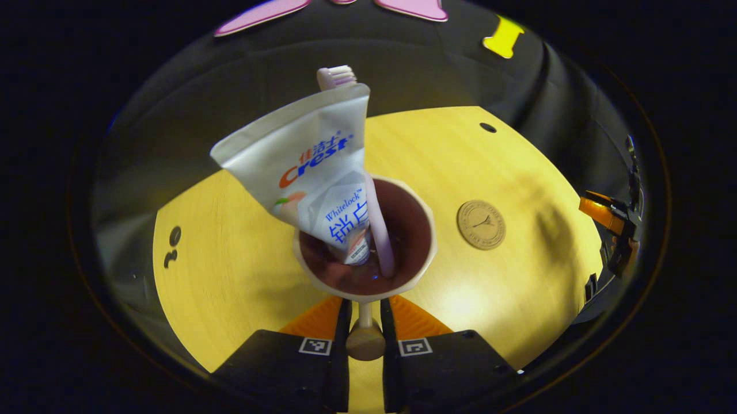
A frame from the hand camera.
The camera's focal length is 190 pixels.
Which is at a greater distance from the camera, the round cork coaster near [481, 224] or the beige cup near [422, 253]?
the round cork coaster
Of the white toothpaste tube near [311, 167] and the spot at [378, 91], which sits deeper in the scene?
the spot at [378, 91]
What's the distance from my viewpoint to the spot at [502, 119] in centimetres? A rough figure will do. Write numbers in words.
fifty-three centimetres
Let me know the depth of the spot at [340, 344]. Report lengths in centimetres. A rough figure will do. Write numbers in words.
six centimetres
